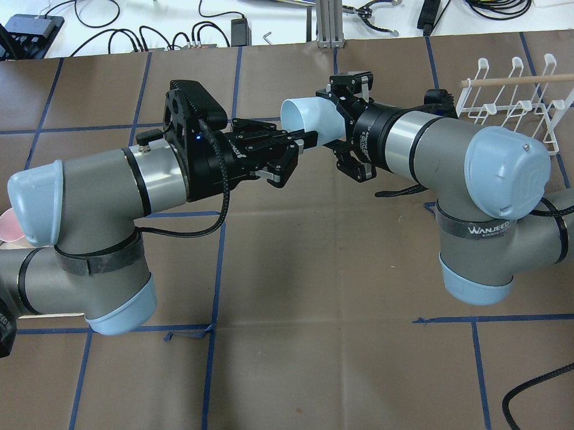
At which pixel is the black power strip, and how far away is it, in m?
(428, 12), 1.202 m
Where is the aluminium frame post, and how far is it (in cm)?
(329, 26), 100.6 cm
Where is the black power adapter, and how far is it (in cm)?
(240, 33), 120.5 cm
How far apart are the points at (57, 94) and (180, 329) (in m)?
0.707
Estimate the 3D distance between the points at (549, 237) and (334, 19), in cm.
77.7
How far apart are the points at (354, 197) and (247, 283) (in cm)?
28.6
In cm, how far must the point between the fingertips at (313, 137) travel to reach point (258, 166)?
11.1
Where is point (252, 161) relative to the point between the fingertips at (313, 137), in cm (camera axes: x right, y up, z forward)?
-6.8, -4.2, -7.7
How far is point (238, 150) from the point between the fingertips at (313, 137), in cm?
11.2
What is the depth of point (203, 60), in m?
1.085
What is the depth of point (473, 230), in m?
0.401
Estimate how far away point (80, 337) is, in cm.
80.0
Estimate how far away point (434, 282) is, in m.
0.807
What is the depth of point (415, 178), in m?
0.435
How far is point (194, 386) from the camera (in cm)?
75.2
